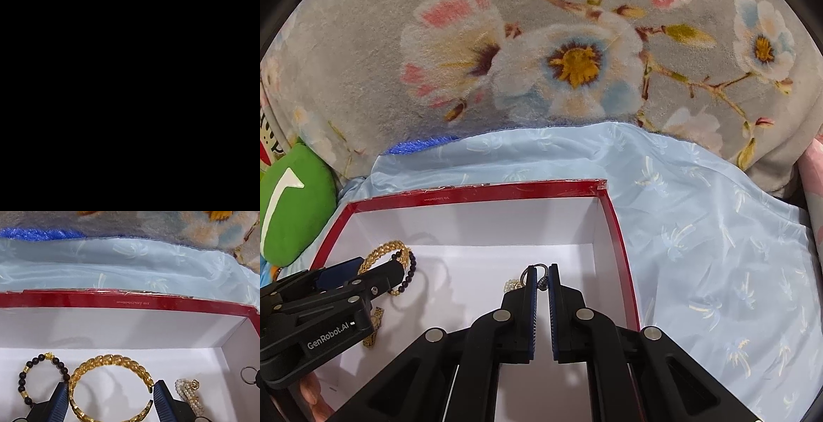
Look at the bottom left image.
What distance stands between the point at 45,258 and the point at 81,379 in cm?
18.3

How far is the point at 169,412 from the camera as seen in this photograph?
0.08 meters

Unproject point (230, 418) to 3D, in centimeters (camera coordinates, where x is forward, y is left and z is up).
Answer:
(20.1, -13.2, -12.5)

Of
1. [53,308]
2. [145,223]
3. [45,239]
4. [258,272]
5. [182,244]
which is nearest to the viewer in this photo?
[53,308]

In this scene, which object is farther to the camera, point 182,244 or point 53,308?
point 182,244

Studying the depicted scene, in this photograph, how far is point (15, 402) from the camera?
16.5 centimetres

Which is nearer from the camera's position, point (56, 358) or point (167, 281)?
point (56, 358)

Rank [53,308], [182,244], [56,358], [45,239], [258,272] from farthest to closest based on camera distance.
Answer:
[258,272] > [182,244] > [45,239] > [56,358] > [53,308]

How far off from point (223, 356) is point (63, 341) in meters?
0.22

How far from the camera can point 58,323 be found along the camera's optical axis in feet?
0.61

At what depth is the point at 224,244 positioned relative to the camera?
0.34 metres

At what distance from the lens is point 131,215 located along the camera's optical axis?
0.28m

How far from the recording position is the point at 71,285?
269 mm

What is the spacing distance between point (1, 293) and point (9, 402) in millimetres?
113

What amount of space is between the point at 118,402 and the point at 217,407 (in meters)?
0.13

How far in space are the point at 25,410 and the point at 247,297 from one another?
0.37 meters

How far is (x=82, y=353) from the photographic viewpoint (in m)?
0.22

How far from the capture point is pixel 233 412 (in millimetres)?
208

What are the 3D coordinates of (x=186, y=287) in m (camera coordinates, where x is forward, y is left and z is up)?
(0.303, -0.091, 0.047)

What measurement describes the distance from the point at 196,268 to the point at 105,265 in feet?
0.50

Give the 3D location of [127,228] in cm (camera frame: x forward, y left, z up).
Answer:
(30.5, 0.2, 14.6)

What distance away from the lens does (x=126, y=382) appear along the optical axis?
0.21 metres
